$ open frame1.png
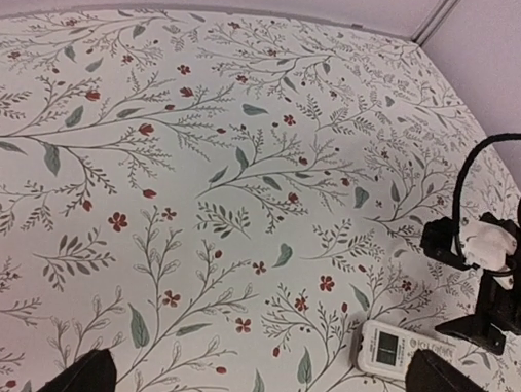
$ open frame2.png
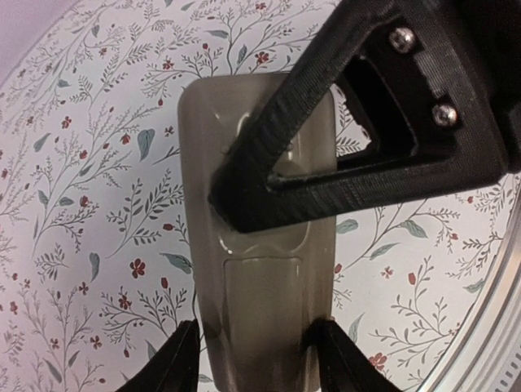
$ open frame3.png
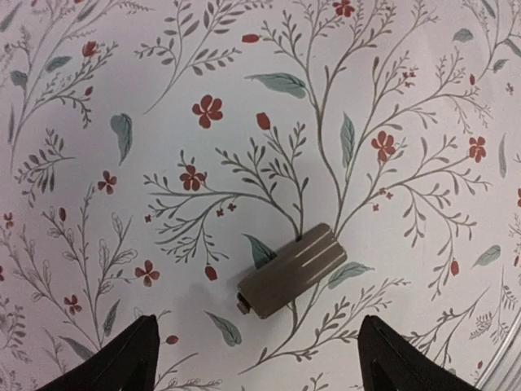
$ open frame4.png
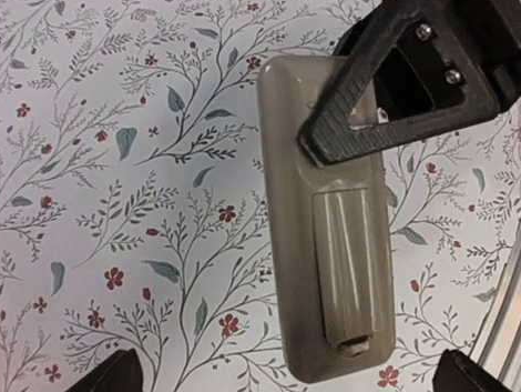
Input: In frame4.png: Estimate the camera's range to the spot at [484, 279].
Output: Approximately 30.1 cm
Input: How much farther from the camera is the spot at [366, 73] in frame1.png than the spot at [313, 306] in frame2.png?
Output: 46.3 cm
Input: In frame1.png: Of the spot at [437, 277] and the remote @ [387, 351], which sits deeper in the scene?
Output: The spot at [437, 277]
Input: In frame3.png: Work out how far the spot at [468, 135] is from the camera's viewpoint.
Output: Approximately 14.0 cm
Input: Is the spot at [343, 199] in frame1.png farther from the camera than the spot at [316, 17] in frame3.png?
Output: Yes
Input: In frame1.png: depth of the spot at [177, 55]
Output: Approximately 41.0 cm
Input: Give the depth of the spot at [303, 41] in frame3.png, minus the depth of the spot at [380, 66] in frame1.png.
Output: -44.9 cm
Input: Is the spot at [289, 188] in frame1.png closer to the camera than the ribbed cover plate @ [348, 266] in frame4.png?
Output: No
